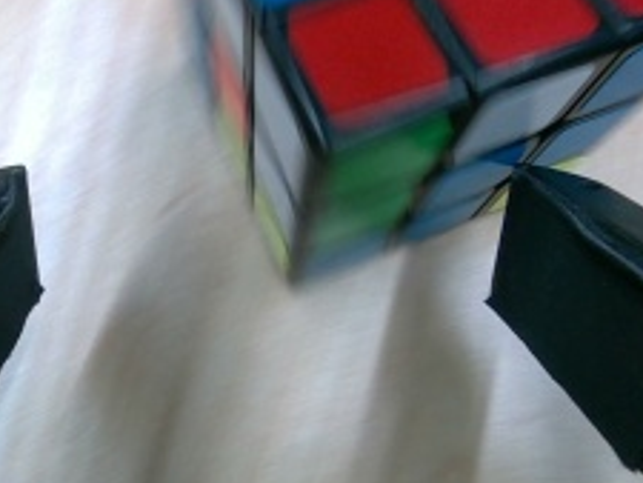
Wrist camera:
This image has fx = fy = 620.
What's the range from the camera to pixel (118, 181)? 122 millimeters.
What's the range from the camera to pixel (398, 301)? 120 millimeters.
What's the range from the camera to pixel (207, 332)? 114 millimeters.
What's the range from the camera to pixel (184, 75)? 132 millimeters.
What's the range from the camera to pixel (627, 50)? 73 millimeters.
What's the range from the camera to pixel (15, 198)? 84 millimeters.
